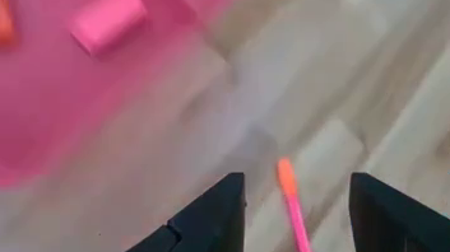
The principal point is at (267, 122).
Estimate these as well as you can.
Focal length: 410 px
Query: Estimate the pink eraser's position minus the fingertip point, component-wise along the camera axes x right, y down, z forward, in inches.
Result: (-4.7, -3.5, 6.7)
